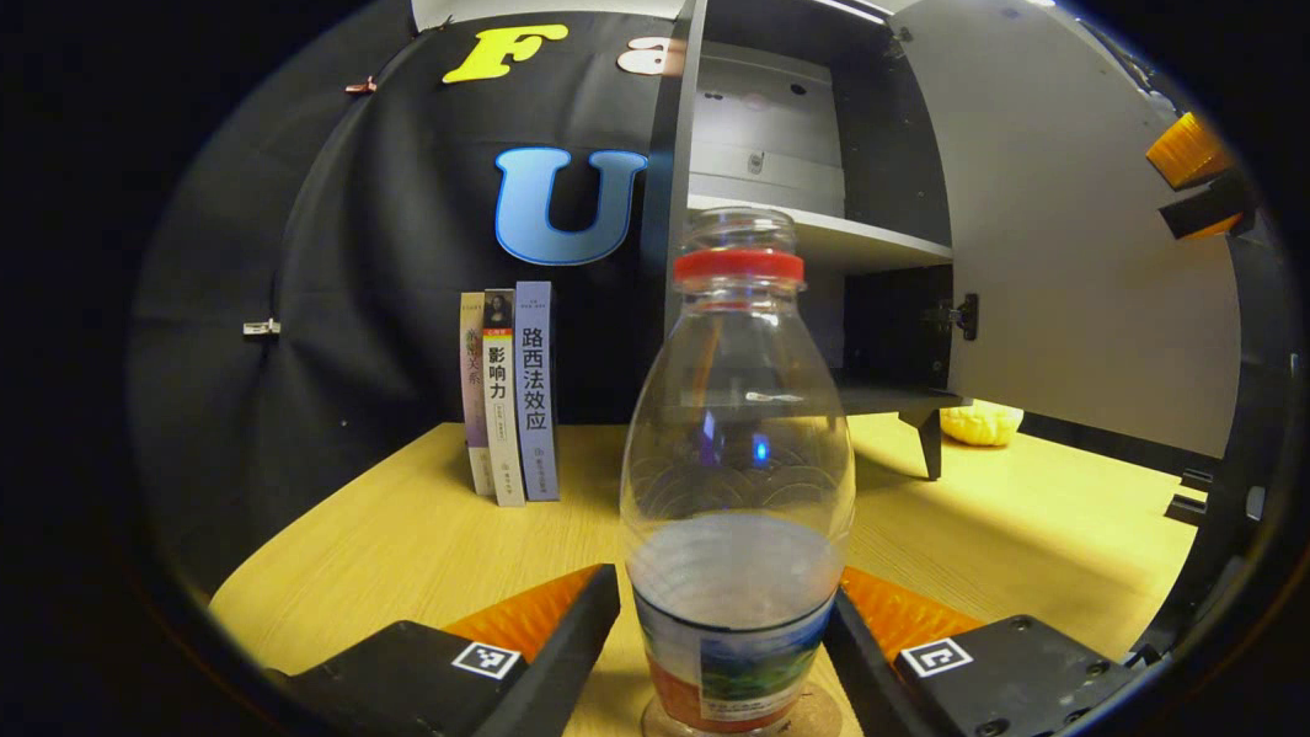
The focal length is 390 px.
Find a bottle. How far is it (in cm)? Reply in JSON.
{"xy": [737, 486], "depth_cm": 9.0}
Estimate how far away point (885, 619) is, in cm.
9.1
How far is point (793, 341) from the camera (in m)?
0.10
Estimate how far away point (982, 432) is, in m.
0.56
